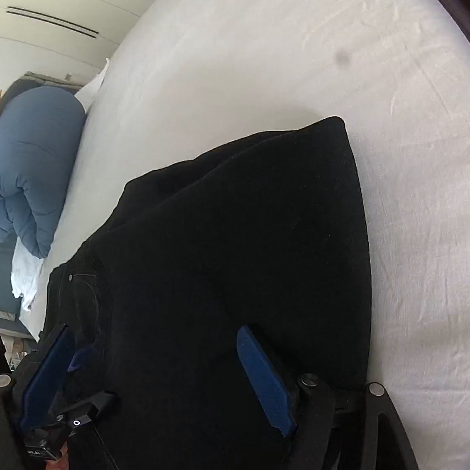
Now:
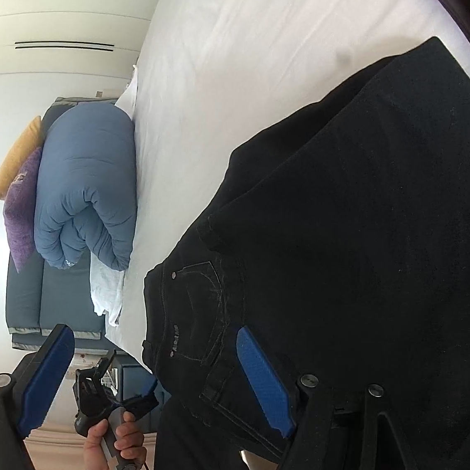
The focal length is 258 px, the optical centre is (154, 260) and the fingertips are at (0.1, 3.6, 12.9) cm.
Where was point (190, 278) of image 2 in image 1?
[78, 286]
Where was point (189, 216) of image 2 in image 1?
[92, 224]
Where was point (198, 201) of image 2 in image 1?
[102, 215]
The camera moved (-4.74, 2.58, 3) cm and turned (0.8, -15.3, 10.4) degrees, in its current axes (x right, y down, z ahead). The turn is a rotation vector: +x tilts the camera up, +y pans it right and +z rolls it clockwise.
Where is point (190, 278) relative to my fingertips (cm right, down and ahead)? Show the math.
Match in image 1: (78, 286)
Lens distortion: too large to triangulate
Estimated depth ≈ 26.4 cm
Right of the camera = (x - centre x) × depth / focal length = (190 - 154) × 26.4 / 258 = 3.7 cm
Down from the camera = (y - centre y) × depth / focal length = (278 - 260) × 26.4 / 258 = 1.8 cm
From the fingertips = (right, down, depth) - fingertips = (3.7, 1.8, 26.4) - (0.1, 3.6, 12.9) = (3.6, -1.8, 13.5) cm
Would closing now pinch that exact spot? no
